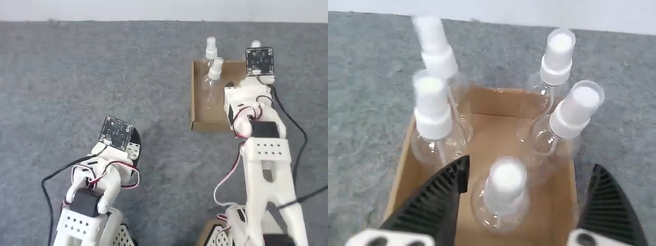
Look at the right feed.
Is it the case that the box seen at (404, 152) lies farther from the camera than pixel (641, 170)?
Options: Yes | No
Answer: No
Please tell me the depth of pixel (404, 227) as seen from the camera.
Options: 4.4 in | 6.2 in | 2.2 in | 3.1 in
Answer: 3.1 in
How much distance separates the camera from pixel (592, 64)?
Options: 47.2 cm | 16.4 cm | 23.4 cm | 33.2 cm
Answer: 33.2 cm
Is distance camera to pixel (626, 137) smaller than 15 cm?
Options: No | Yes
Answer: No
